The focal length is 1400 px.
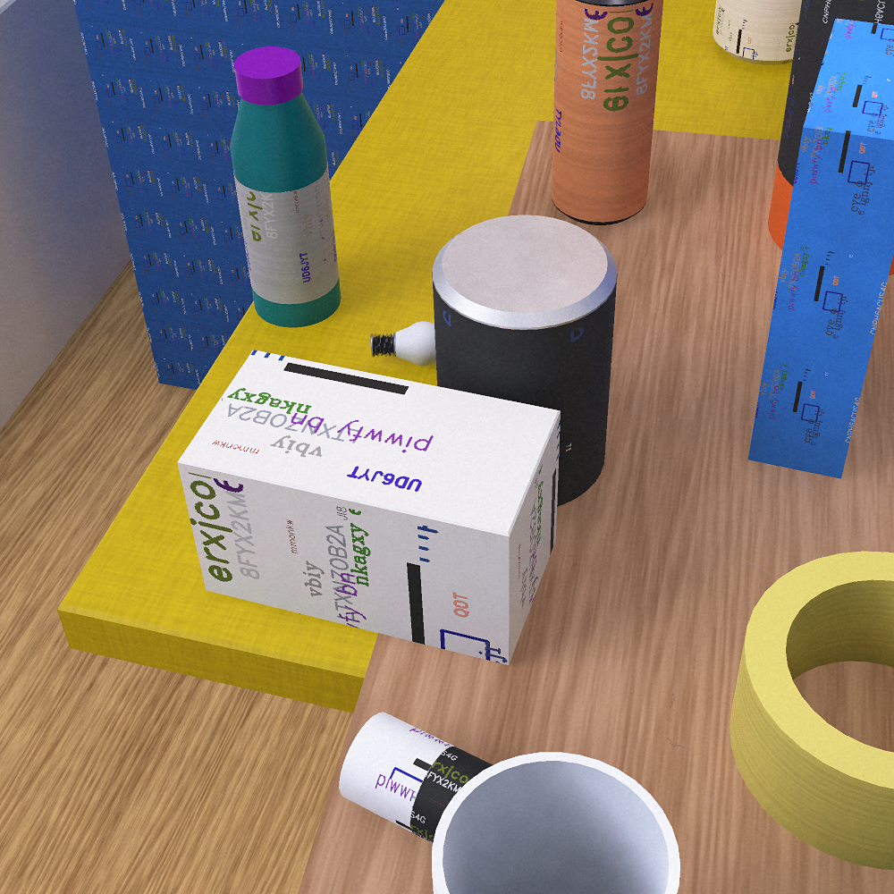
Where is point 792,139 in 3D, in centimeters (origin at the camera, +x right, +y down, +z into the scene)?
(17.4, -15.5, 70.5)

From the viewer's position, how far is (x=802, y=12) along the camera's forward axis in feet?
2.207

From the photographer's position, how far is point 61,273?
2.027 meters

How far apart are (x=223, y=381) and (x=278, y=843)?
0.907 m

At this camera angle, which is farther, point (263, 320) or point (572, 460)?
point (263, 320)

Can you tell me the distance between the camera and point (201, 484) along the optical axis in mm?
535

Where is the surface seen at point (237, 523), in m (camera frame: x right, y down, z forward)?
(-0.081, 0.030, 0.544)

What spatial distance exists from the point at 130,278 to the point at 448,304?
1737 mm

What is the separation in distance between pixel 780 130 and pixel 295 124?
13.08 inches

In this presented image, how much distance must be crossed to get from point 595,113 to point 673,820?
0.373 m

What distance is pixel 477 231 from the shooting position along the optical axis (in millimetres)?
574

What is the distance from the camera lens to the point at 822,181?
1.720 ft

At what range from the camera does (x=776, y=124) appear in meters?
0.838

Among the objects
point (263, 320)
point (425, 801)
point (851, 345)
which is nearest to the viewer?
point (425, 801)

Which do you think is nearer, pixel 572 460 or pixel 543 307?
pixel 543 307

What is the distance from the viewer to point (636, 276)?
73.1 cm

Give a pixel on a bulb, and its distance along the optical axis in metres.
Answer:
(409, 344), 0.671 metres

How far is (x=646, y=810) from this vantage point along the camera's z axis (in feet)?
1.301
